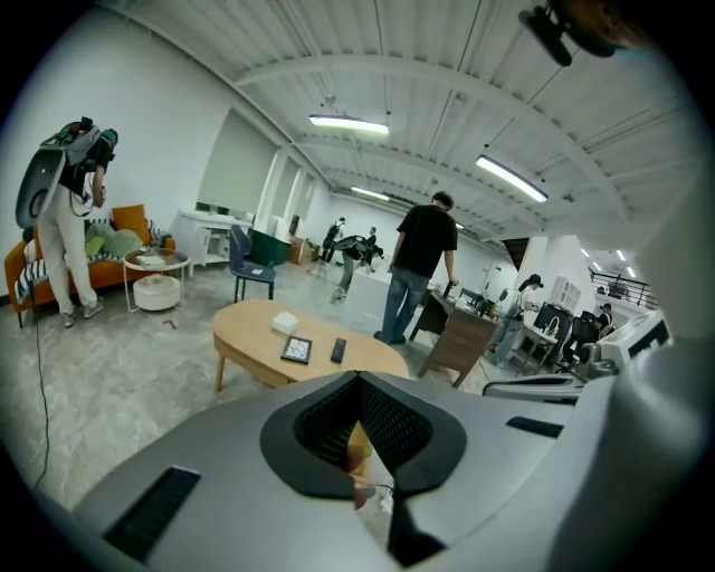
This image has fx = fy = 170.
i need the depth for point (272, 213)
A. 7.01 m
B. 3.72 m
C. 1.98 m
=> B.
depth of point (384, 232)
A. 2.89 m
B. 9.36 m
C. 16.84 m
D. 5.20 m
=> D.
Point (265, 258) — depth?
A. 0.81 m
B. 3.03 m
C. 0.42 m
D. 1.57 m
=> B.
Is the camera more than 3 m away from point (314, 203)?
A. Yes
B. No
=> A.
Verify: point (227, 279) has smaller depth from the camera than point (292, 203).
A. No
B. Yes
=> B.
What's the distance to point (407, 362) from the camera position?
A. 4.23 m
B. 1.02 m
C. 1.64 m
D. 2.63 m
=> C.
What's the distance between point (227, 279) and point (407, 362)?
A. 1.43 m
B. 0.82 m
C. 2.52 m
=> C.
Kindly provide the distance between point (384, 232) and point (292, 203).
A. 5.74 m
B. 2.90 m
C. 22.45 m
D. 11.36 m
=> B.
